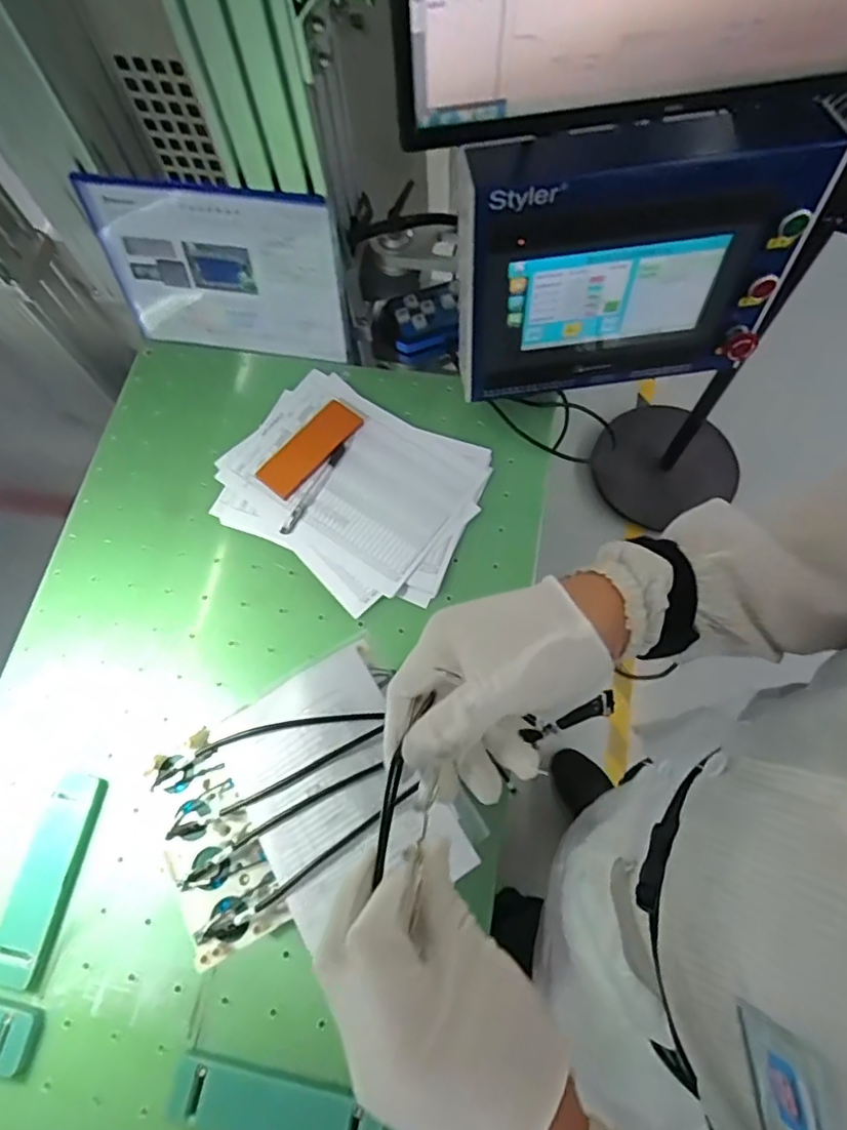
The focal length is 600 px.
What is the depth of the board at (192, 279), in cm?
77.9
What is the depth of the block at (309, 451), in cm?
78.4
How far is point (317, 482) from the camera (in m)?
0.764
